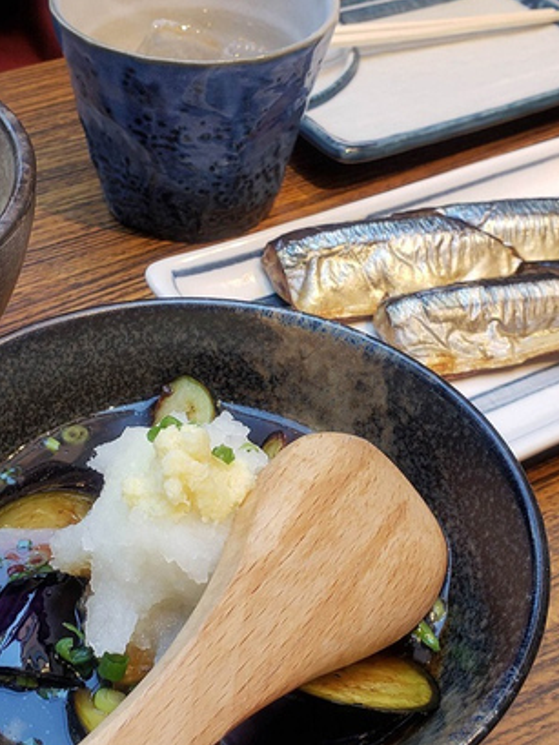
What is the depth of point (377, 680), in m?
0.278
